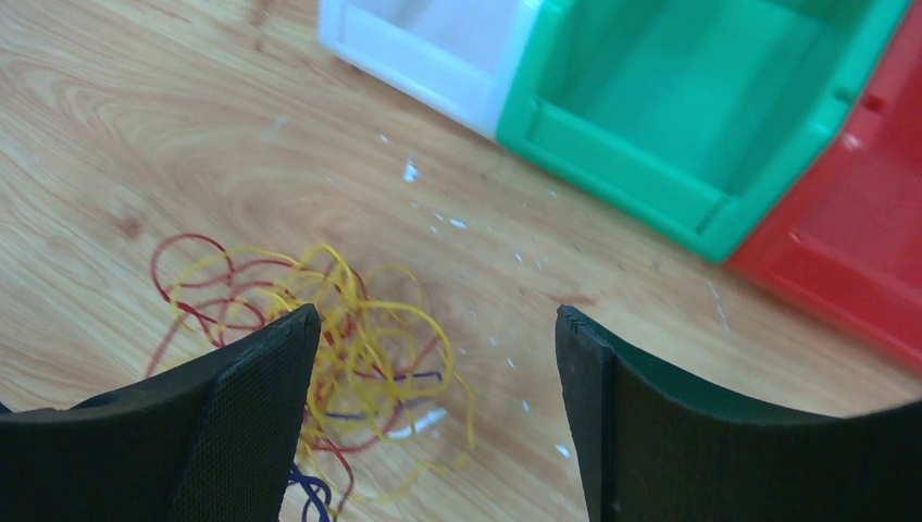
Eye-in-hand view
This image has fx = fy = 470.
(1) For a robot that picked up the red bin at x=831, y=252, which way would it carry it to reach the green bin at x=680, y=102, left or right in the frame?
a. right b. left
Solution: b
(2) In terms of the image's left and right, which way does the red bin at x=831, y=252 go to reach the white bin at x=446, y=71?
a. left b. right
Solution: a
(3) Moving the green bin at x=680, y=102 toward the red bin at x=831, y=252: up or down, as seen in the picture?
a. up b. down
Solution: b
